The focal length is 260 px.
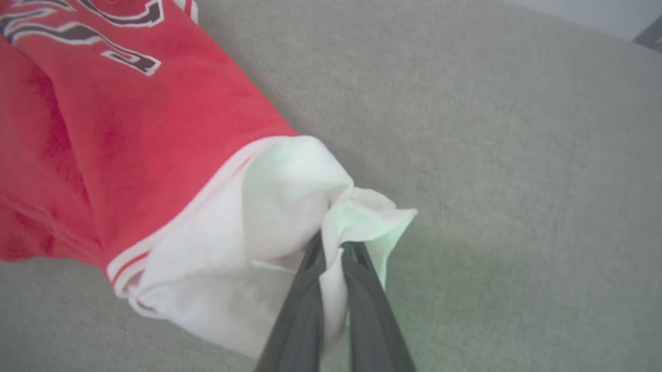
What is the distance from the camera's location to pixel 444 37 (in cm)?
21.3

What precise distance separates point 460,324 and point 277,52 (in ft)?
0.744

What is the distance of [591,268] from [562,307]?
0.033m

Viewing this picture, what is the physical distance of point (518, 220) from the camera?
159 mm

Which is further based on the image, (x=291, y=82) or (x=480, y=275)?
(x=291, y=82)

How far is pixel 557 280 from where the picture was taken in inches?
5.88

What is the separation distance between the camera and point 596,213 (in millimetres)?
162

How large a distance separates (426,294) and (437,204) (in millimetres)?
55

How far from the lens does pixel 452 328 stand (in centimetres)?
14.4

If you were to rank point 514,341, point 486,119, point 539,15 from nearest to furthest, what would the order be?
point 514,341, point 486,119, point 539,15

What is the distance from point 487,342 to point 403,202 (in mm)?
92

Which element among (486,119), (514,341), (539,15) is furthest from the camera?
(539,15)

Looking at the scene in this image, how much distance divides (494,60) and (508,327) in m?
0.197

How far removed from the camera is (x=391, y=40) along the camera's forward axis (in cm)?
20.9

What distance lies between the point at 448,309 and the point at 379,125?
0.406ft

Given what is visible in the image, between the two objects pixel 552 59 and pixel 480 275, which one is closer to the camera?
pixel 480 275

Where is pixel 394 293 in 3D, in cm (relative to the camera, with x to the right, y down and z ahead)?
(3.8, 6.4, 14.9)

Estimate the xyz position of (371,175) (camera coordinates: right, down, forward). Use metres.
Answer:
(0.027, -0.006, 0.168)

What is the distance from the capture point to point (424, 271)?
15.1 cm

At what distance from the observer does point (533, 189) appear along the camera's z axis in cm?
16.6

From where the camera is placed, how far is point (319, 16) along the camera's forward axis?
8.59 inches

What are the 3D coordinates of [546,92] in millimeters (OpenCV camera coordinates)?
(172, -74, 195)

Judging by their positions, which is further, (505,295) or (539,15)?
(539,15)
